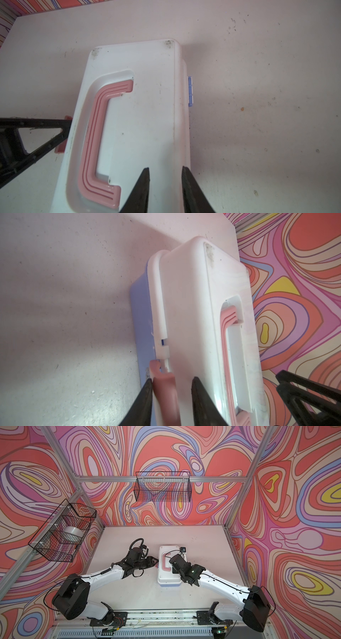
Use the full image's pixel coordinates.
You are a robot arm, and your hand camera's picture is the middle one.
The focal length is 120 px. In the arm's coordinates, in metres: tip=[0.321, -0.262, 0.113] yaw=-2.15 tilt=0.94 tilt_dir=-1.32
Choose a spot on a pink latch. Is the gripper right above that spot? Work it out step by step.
Pink latch: pixel (164, 386)
Going straight down, the gripper lands at: (171, 386)
Gap right in the image ~ -0.009 m
Gap up in the image ~ 0.003 m
Image right, in the arm's axes = (cos(yaw), sin(yaw)) = (cos(-2.15), sin(-2.15)) = (-0.547, -0.837)
Image up, in the arm's axes = (-sin(yaw), cos(yaw)) = (0.837, -0.547)
Move = gap right * image right + gap up * image up = -0.009 * (-0.547, -0.837) + 0.003 * (0.837, -0.547) = (0.007, 0.006) m
Target = tip + move = (0.321, -0.262) + (0.007, 0.006) = (0.328, -0.256) m
Distance to move = sqrt(0.007**2 + 0.006**2) = 0.009 m
Lined up (within 0.02 m)? 0.009 < 0.02, so yes
